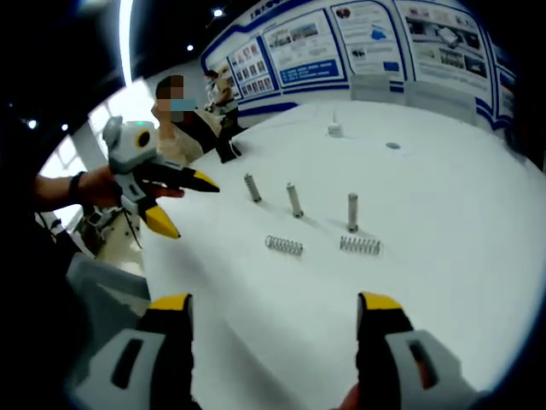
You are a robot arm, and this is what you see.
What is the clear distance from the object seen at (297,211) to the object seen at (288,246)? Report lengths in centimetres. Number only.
5
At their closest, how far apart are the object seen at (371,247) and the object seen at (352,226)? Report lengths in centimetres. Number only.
1
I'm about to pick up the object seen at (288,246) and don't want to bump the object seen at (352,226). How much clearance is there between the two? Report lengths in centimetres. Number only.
6
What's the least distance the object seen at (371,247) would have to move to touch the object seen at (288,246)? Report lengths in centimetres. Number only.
5
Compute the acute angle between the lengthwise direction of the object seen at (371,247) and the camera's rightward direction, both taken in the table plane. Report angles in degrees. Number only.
26
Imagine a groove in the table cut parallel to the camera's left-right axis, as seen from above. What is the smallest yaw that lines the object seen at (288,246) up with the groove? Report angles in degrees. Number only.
29
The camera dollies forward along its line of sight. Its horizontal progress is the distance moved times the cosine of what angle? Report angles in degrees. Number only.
37
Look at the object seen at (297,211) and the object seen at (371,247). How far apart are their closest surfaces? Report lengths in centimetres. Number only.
8
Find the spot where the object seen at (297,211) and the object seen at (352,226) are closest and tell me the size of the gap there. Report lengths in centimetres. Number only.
7
